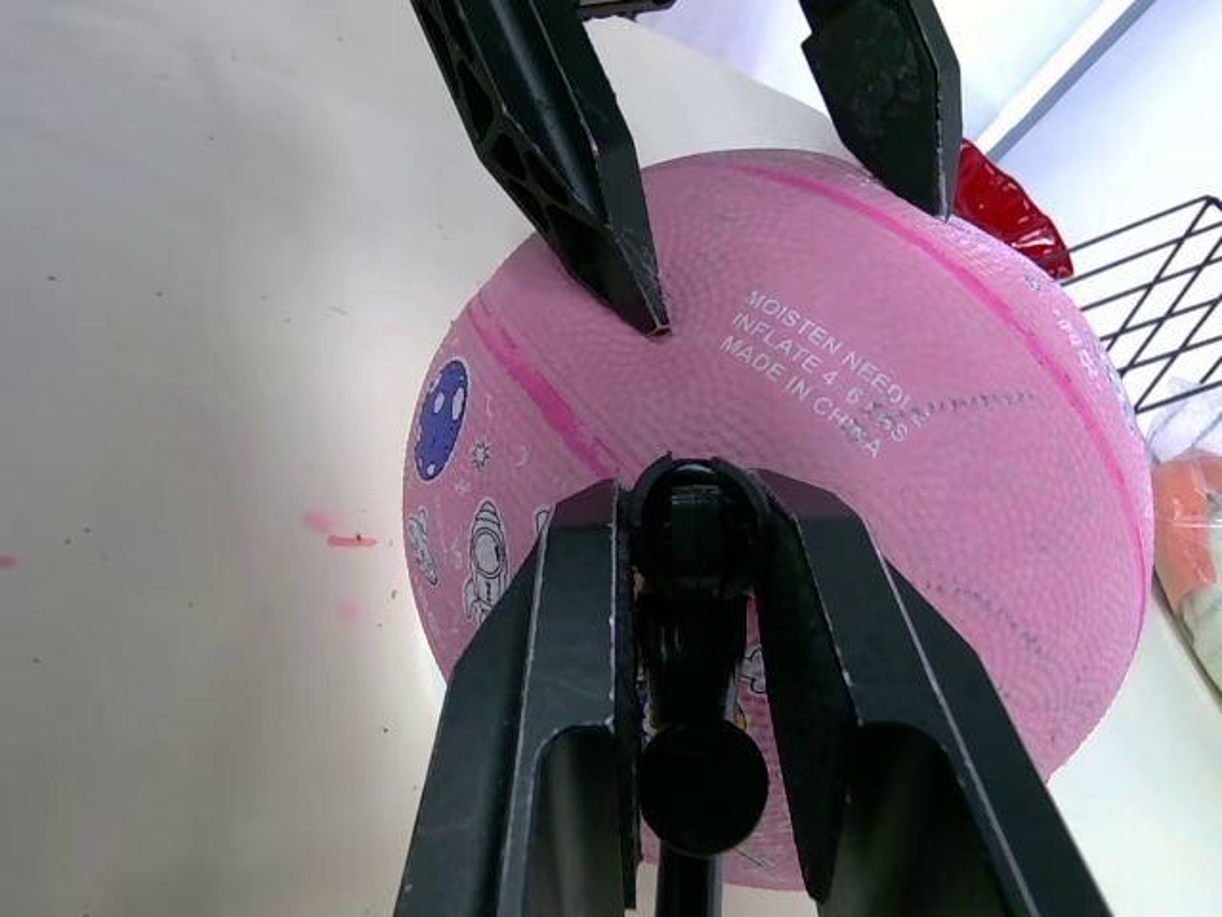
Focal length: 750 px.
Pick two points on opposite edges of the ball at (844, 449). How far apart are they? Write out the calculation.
True span ≈ 13.4 cm
Opposite edges: (425, 380), (1151, 501)
Span in the image = √((1151 − 425)² + (501 − 380)²) = 736 px
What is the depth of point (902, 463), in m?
0.105
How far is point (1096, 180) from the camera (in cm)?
79.3
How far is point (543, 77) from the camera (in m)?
0.121
